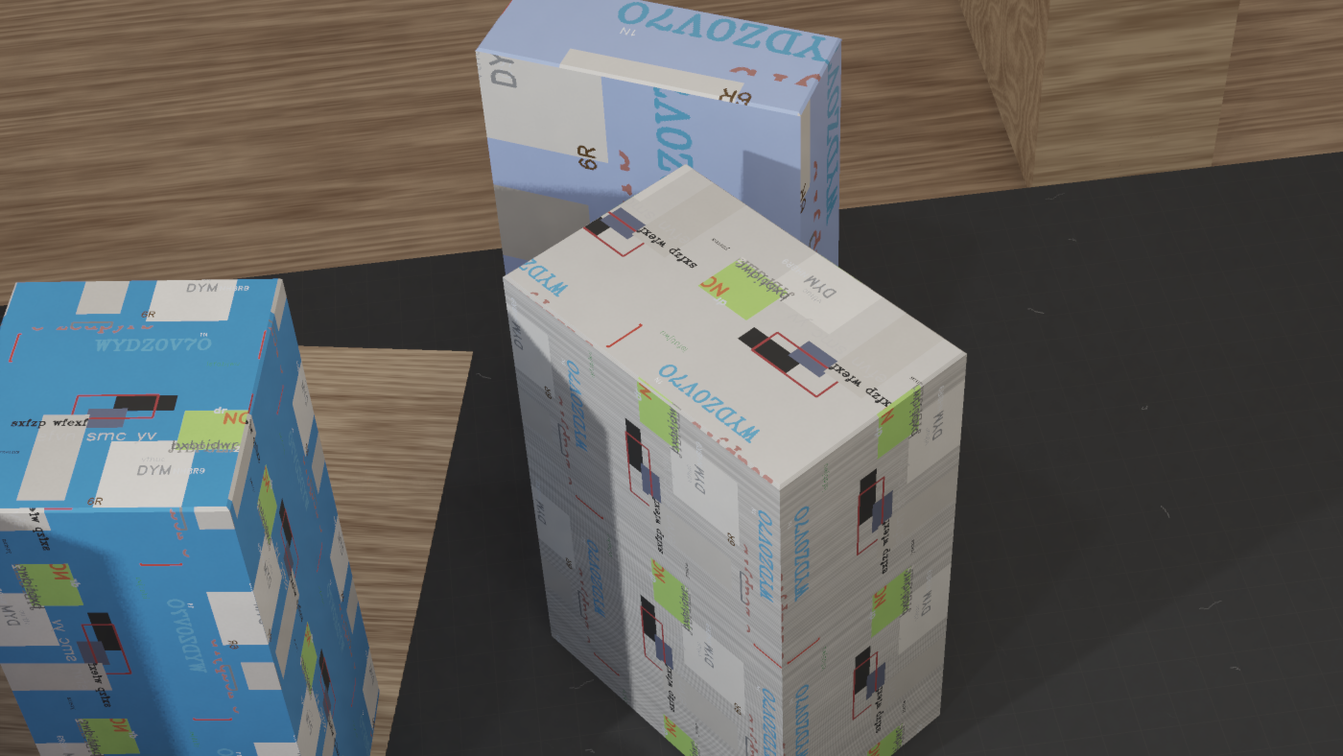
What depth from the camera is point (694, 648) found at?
0.60 metres

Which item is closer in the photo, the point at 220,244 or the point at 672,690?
the point at 672,690

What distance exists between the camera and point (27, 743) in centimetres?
66.6

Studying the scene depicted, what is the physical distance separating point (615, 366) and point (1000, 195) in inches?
12.42

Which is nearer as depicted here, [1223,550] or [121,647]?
[121,647]

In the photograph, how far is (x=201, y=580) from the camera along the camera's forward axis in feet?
1.68

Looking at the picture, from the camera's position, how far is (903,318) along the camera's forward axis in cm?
55.6

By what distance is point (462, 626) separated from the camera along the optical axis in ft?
2.27

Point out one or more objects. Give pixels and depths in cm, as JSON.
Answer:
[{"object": "box", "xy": [738, 477], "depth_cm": 53.0}]

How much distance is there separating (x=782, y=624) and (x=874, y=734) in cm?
9.2

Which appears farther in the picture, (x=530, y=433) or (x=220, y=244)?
(x=220, y=244)

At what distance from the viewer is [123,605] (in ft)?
1.70

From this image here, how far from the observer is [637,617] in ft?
2.05

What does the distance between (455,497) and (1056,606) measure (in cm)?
20.3

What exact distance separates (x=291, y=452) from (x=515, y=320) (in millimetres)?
71

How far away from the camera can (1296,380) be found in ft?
2.46

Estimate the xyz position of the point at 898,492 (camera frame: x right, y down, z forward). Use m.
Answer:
(0.059, 0.030, 0.561)

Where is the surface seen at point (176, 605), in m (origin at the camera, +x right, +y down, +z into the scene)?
(-0.119, 0.055, 0.518)
